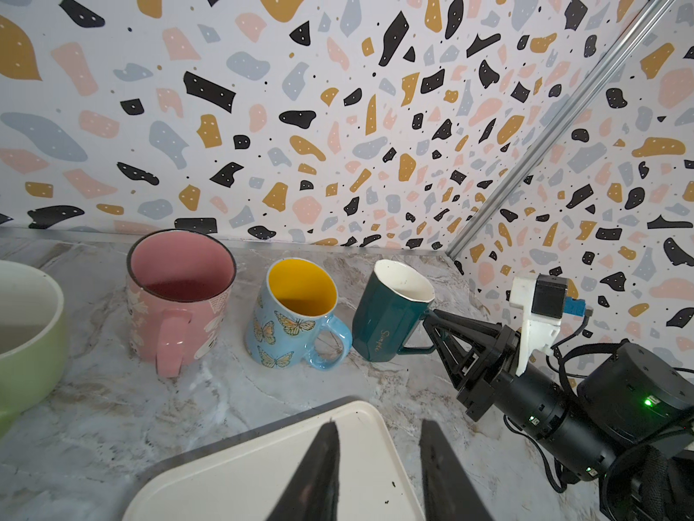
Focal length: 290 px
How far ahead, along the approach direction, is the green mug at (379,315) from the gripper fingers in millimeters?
230 mm
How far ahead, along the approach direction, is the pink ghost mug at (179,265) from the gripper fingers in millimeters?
226 mm
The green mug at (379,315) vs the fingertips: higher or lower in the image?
higher
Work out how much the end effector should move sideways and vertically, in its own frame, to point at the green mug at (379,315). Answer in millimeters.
1 mm to the right, 111 mm down
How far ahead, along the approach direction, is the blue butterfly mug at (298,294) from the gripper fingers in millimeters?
274 mm
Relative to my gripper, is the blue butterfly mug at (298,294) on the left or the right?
left
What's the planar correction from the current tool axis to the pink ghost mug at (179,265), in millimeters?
213 mm to the left, 45 mm down
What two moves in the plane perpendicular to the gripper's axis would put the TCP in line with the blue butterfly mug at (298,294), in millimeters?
105 mm to the left, 107 mm down
